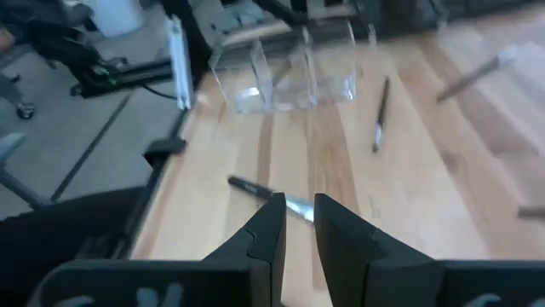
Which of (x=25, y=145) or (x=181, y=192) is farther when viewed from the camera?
(x=25, y=145)

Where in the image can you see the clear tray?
(289,78)

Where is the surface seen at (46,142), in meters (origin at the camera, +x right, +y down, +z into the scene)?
(-1.870, -0.100, 2.256)

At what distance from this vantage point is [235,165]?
0.33 m

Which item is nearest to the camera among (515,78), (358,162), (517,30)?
(358,162)

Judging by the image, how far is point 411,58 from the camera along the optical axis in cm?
40.2

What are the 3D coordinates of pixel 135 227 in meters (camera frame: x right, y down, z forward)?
(-0.152, 0.080, 0.304)

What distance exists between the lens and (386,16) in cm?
44.8

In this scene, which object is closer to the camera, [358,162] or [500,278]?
[500,278]

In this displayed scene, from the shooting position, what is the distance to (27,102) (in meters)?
2.69

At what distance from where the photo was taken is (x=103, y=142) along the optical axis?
2.05 metres

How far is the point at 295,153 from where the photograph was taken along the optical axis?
0.32 metres

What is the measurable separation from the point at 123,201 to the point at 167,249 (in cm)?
10.9

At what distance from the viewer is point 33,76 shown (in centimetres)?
351.9

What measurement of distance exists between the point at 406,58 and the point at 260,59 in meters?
0.22

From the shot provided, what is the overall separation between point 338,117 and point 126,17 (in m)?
3.93

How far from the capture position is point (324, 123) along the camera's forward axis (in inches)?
13.76

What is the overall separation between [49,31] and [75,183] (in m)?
1.63
